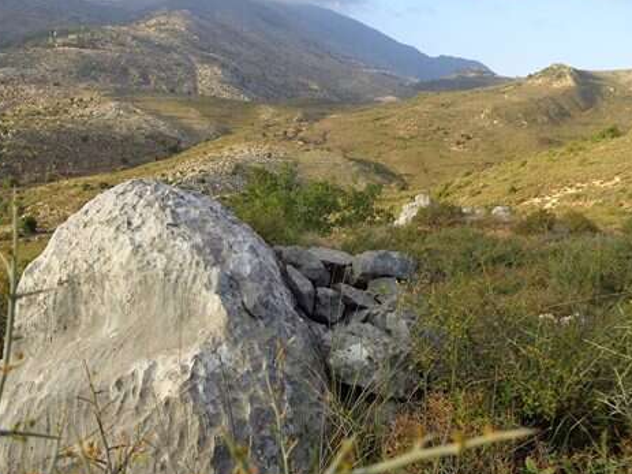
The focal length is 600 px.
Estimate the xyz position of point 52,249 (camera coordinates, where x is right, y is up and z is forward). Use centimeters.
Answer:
(-281, -13, 631)

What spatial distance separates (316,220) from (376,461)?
20189 millimetres

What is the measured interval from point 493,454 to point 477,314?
1.92 metres

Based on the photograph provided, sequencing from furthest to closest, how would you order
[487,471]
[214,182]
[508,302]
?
[214,182] > [508,302] > [487,471]

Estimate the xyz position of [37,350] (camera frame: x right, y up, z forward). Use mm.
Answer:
(-2645, -1075, 5642)

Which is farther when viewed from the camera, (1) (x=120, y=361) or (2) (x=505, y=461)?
(1) (x=120, y=361)

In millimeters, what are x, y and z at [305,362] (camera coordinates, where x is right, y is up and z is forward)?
(-97, -1087, 5221)

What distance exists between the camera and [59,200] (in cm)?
5979

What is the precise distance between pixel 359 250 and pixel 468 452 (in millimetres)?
10339

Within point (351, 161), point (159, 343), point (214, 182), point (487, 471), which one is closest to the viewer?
point (487, 471)

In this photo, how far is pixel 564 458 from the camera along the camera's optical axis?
3.52 meters

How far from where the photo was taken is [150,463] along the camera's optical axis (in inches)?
172

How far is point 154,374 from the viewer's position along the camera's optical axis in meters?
4.75

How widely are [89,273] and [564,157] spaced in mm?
40996

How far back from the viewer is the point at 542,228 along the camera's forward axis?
19.6 metres

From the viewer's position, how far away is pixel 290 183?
28088 millimetres

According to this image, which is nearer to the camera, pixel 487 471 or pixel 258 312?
pixel 487 471

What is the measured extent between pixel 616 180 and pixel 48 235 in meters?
39.1

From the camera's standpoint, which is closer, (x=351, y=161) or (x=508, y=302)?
(x=508, y=302)

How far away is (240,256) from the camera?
597cm

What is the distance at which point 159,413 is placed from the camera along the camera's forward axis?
14.6ft

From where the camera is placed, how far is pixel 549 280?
8.93 meters

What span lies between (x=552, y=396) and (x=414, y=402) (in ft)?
3.55
